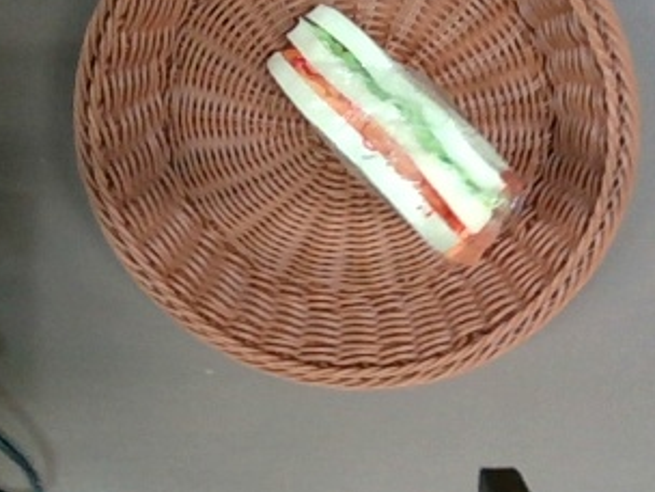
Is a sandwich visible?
Yes
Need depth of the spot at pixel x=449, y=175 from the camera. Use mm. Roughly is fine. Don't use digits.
Three hundred seventy millimetres
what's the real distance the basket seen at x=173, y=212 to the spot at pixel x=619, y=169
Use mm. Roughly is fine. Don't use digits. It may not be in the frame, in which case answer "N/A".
Two hundred forty-nine millimetres
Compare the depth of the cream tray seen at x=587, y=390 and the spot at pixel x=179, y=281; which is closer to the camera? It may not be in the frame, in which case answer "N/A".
N/A
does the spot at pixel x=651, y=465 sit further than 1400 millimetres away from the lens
No
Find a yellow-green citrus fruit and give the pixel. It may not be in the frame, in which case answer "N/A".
N/A
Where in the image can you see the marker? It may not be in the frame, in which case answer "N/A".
N/A
